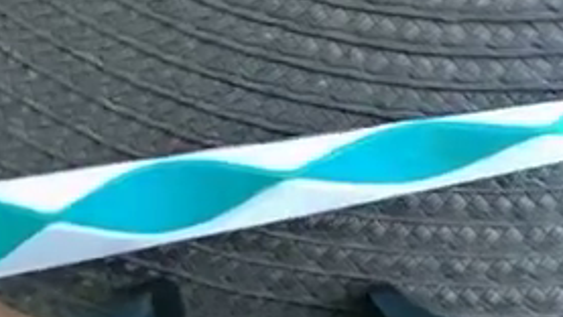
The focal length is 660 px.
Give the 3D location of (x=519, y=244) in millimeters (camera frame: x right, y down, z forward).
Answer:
(38, 14, 110)

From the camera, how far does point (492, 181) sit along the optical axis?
0.357ft

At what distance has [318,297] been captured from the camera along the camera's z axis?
0.353 ft

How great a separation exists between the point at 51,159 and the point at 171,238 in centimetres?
2.3

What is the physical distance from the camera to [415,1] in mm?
106

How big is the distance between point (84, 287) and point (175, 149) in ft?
0.089

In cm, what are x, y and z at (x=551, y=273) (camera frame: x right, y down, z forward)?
(4.3, 1.9, 11.1)

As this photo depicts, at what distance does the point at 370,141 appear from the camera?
4.01 inches

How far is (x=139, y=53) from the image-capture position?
101 mm

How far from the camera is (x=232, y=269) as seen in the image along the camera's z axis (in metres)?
0.106

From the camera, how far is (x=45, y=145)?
10.1cm

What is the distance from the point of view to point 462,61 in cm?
10.7

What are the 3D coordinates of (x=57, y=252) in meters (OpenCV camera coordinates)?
(-0.034, 0.014, 0.096)

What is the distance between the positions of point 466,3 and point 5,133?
0.243ft

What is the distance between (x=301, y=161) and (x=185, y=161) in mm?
17

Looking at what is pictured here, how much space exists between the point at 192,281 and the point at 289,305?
0.054 feet

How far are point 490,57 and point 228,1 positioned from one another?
0.041 metres

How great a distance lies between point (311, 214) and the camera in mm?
106
